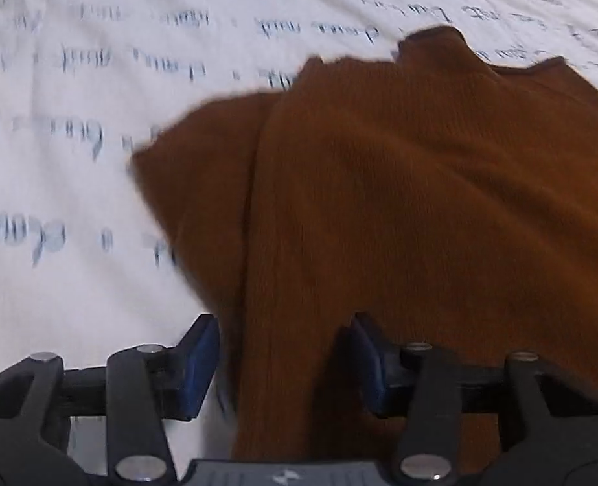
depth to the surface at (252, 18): 0.32 m
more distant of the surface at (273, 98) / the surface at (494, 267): the surface at (273, 98)
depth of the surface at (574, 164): 0.26 m
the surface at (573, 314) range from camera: 0.17 m
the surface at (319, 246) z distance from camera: 0.18 m
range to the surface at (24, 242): 0.17 m
